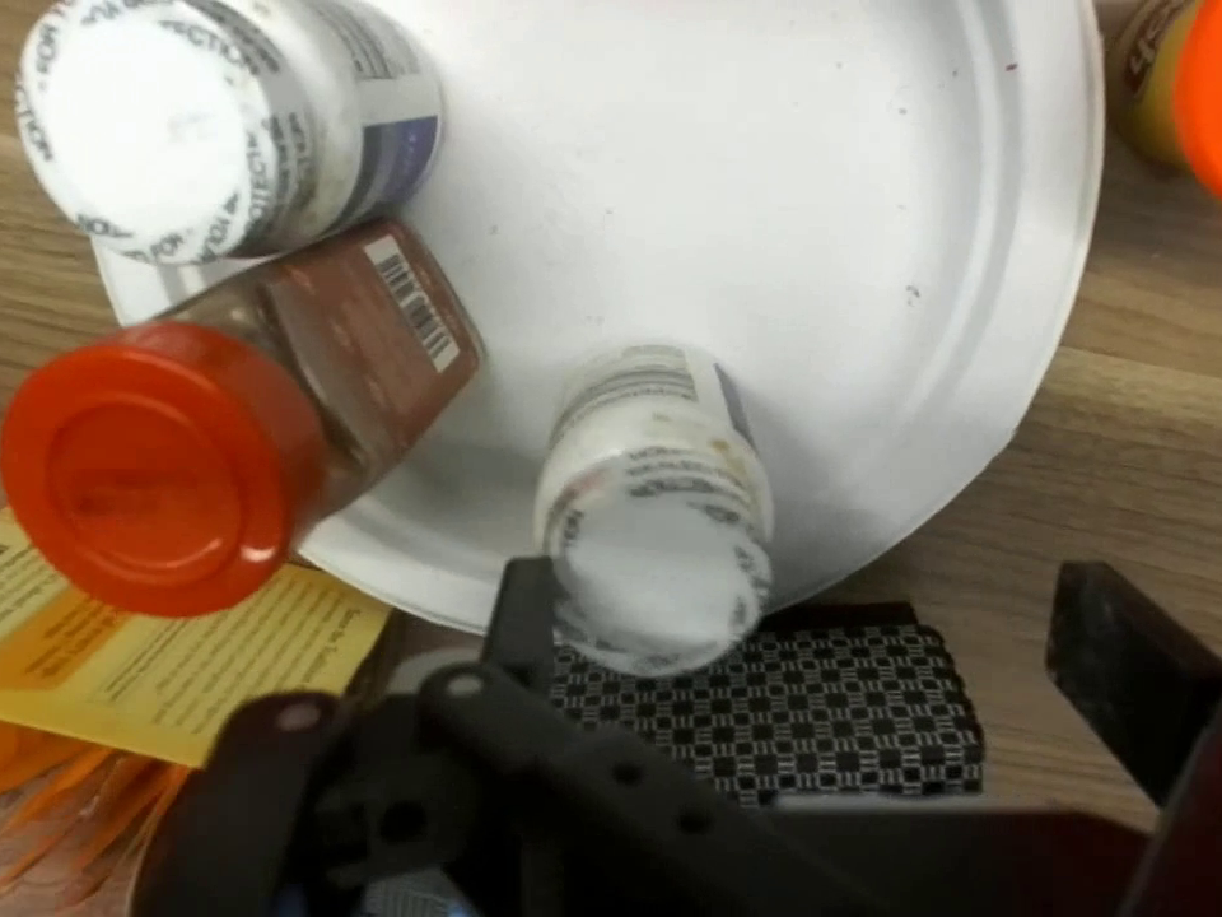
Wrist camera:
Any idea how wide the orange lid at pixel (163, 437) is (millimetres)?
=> 43
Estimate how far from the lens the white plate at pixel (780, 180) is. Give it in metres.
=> 0.212
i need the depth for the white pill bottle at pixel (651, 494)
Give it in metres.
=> 0.147
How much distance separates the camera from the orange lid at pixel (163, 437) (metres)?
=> 0.137
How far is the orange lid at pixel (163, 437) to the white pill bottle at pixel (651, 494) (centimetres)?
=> 7.3
